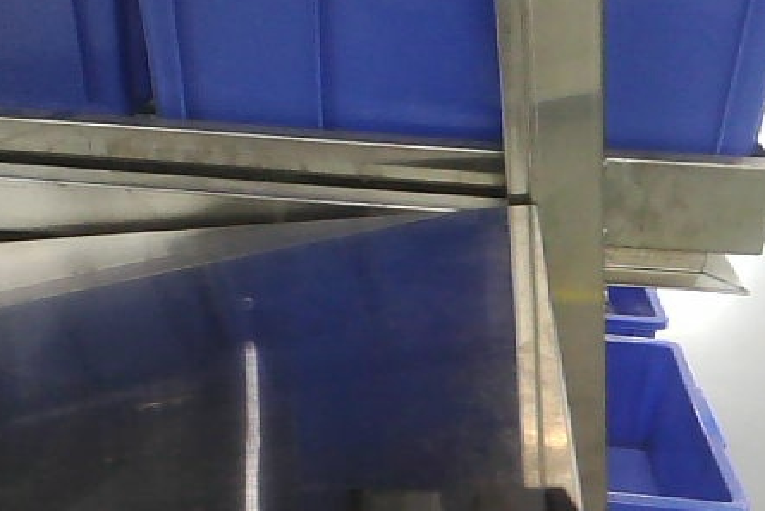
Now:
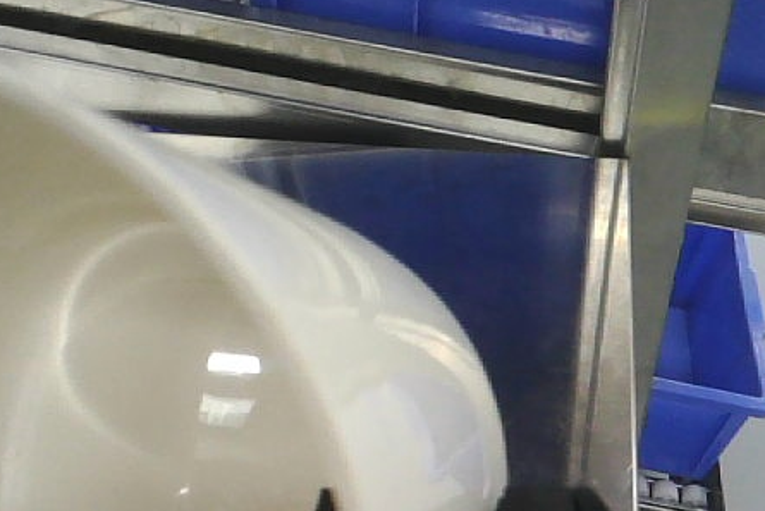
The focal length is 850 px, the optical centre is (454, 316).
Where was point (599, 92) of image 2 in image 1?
[501, 160]
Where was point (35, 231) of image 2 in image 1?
out of view
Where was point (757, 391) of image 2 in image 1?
[726, 496]
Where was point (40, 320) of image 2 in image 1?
out of view
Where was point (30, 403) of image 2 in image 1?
out of view
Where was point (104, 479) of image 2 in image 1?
out of view
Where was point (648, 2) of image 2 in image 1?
[529, 52]
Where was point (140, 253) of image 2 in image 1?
out of view
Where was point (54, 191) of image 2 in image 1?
out of view
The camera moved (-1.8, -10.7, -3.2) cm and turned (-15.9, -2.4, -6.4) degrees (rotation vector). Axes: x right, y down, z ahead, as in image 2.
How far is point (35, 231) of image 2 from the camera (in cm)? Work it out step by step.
Same point in image 1: out of view, so can't triangulate
Depth by eye ≈ 15.2 cm
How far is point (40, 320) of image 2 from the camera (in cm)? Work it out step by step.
Same point in image 1: out of view, so can't triangulate
Depth by eye ≈ 16.3 cm
